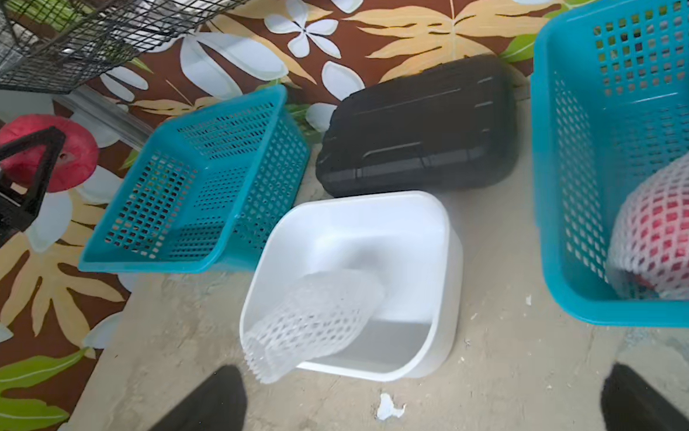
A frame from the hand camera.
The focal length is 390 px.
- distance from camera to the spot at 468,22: 0.412 m
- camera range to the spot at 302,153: 0.620 m
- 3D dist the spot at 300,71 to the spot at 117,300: 0.543 m
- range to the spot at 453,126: 0.393 m
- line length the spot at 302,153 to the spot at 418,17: 0.268 m
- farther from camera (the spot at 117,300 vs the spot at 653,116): The spot at 117,300
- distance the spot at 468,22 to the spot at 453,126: 0.123 m
